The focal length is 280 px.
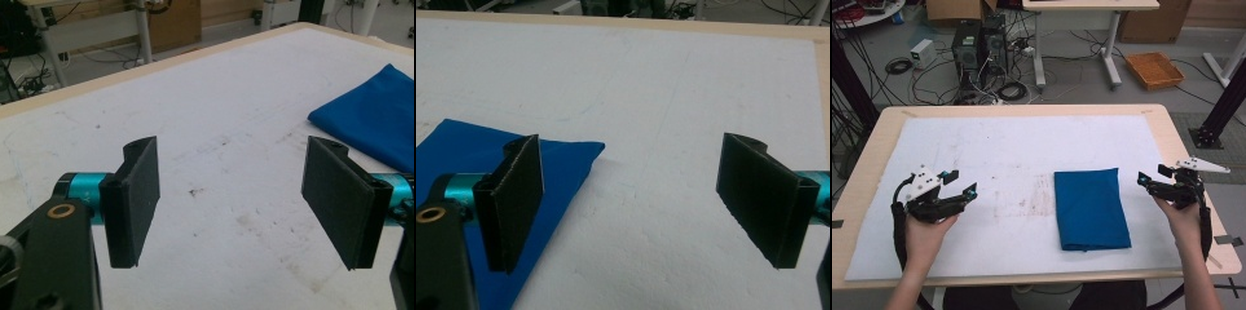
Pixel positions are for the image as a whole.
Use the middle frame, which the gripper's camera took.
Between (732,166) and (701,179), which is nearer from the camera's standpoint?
(732,166)

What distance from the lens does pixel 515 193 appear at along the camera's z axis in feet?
0.26

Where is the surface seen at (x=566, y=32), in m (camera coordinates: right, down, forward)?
(-0.081, -0.176, 0.398)

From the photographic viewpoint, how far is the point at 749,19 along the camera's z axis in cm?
182.0

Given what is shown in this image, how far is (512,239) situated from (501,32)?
440 millimetres

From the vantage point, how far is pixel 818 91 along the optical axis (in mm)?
264

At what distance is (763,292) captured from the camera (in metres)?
0.15

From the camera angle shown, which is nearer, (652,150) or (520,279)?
(520,279)

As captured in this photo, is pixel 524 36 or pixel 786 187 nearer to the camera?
pixel 786 187

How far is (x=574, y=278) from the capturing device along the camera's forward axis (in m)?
0.17

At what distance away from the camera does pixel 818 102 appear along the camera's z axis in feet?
0.83

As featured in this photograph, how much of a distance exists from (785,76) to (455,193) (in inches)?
11.92

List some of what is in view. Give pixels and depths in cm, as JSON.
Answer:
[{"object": "cloth", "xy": [431, 168], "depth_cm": 22.9}]

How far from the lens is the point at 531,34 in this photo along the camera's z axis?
40.6 cm

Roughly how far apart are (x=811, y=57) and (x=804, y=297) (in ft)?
0.82

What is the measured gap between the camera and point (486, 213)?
68 mm

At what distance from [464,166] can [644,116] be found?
162 millimetres

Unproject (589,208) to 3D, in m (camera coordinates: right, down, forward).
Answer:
(-0.023, 0.038, 0.197)
